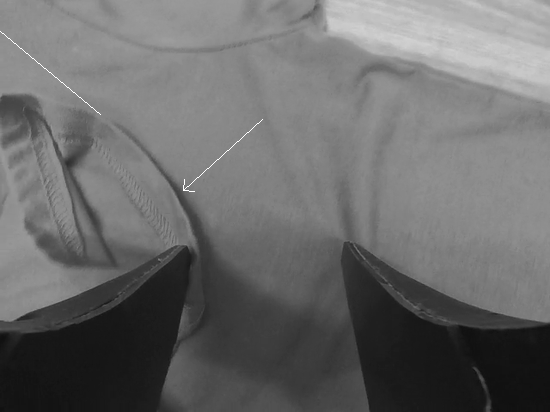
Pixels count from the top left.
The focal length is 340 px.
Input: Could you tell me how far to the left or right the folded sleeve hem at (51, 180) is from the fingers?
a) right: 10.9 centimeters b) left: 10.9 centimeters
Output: b)
